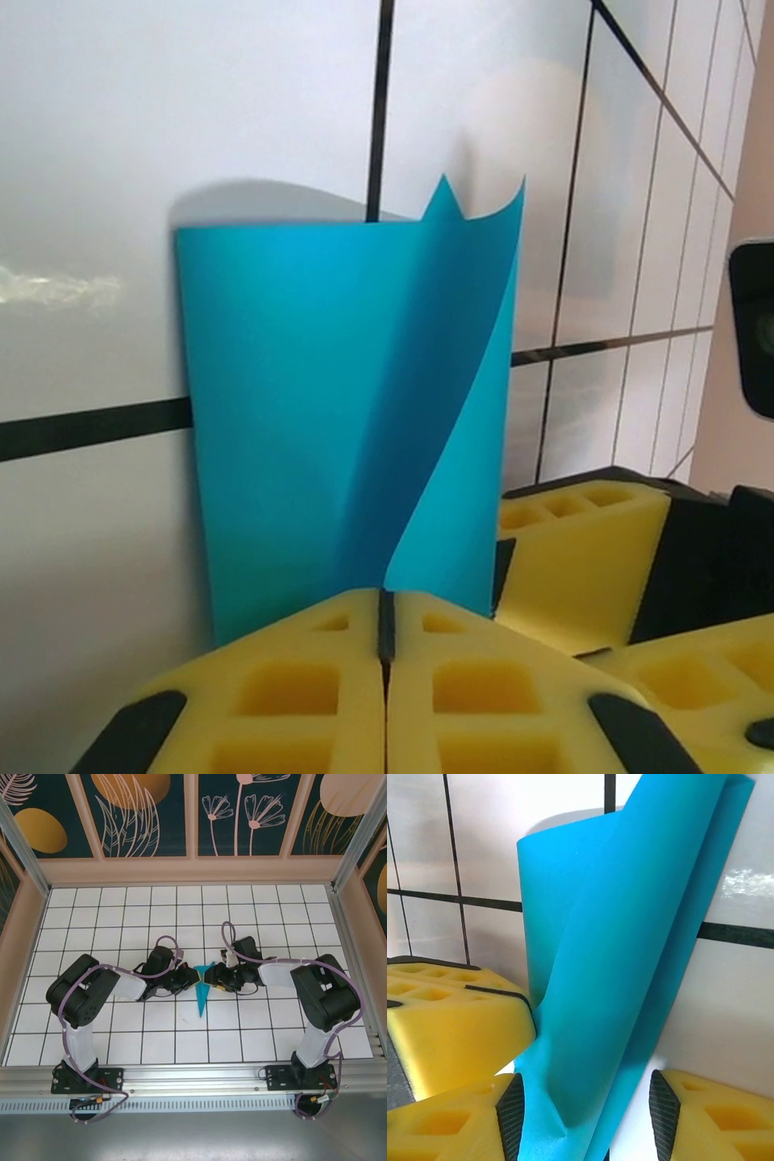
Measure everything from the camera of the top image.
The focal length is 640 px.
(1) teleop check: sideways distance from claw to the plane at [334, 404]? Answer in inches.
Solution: left: 0.3 inches
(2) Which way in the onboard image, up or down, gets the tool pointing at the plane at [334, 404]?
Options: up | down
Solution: up
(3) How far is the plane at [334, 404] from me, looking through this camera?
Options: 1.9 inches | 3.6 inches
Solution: 3.6 inches
